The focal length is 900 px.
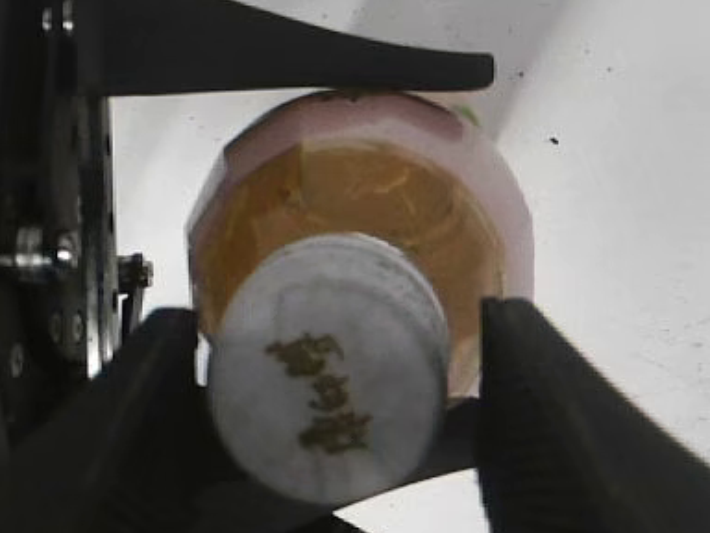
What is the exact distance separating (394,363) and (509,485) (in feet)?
0.061

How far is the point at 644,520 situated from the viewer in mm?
74

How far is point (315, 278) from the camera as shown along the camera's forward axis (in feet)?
0.360

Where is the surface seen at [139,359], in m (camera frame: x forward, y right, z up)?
(0.100, -0.023, -0.010)

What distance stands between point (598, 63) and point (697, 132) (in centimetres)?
4.1

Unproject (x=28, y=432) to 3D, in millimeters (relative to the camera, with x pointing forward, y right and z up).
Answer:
(157, -55, -28)

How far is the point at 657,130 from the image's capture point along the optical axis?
306mm

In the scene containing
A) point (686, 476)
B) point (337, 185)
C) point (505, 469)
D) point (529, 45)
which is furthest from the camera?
point (529, 45)

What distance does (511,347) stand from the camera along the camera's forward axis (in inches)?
4.06

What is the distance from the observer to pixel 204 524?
0.156 m

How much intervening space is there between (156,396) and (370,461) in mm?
29

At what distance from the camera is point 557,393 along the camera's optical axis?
9.4 centimetres

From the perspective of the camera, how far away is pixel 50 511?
7.5cm

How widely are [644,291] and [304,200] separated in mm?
208

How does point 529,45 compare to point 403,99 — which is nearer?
point 403,99

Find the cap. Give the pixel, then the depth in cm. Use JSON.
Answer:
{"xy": [328, 395], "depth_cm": 11.0}

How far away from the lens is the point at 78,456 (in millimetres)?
83

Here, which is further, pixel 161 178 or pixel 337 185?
pixel 161 178
